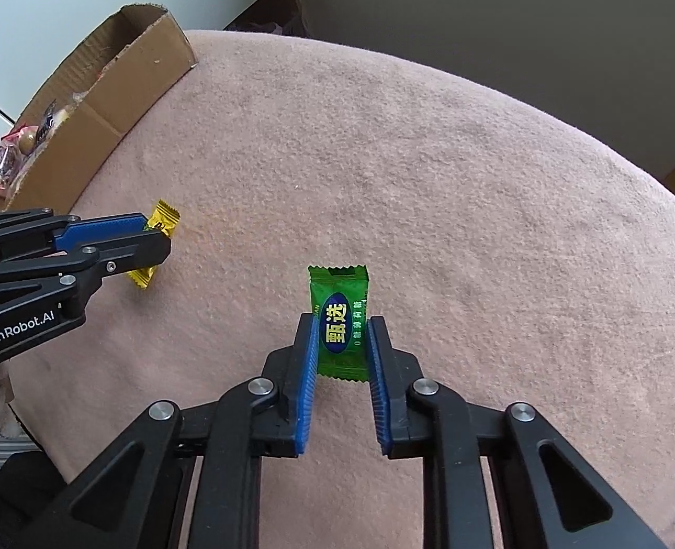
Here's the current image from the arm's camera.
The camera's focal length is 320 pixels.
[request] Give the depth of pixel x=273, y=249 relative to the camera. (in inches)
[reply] 6.6
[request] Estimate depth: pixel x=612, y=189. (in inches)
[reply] 5.4
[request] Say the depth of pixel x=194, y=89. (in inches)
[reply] 8.4
